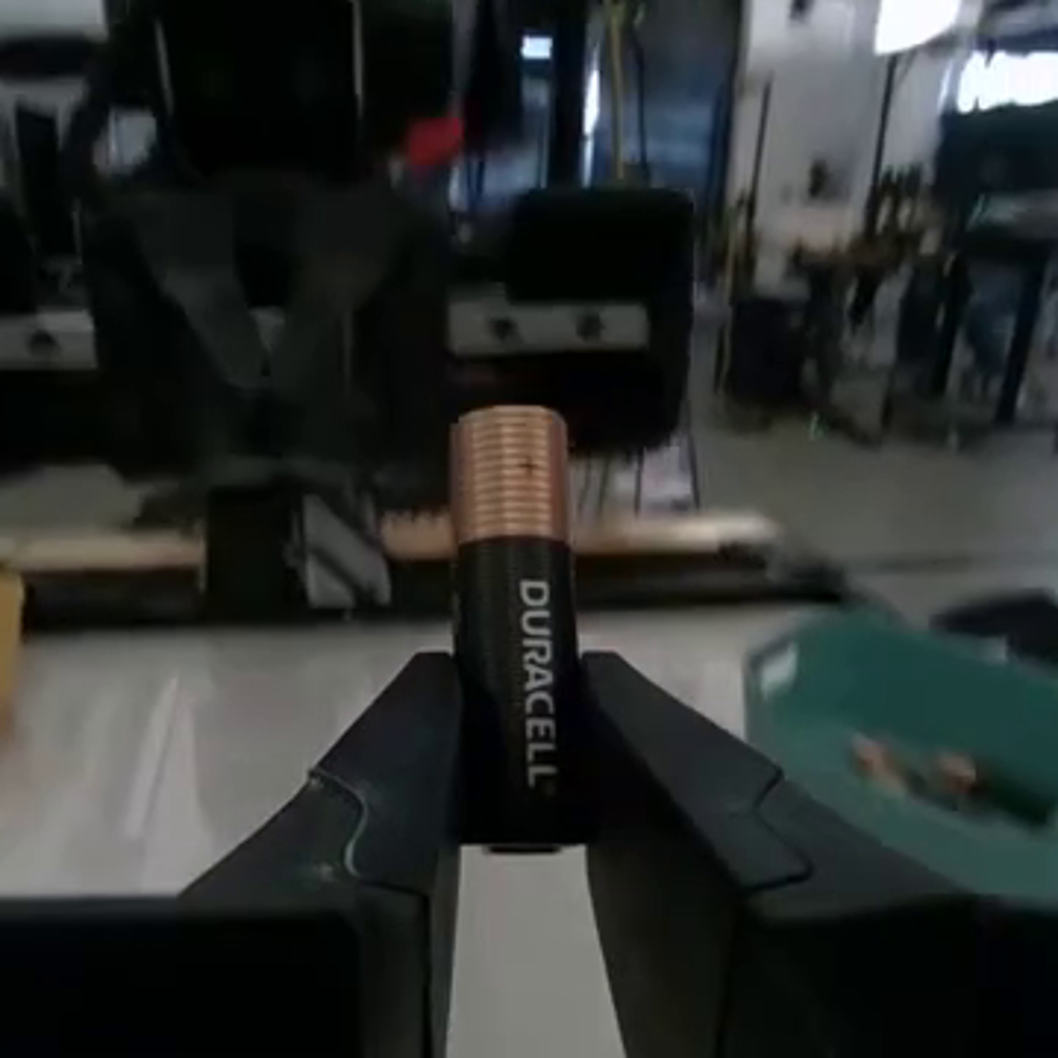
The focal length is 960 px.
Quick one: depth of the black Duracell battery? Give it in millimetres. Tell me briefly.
Approximately 100 mm.
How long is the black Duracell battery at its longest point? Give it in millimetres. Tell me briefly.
49 mm end to end.
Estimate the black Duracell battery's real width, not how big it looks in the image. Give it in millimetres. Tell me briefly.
Looks like 13 mm.
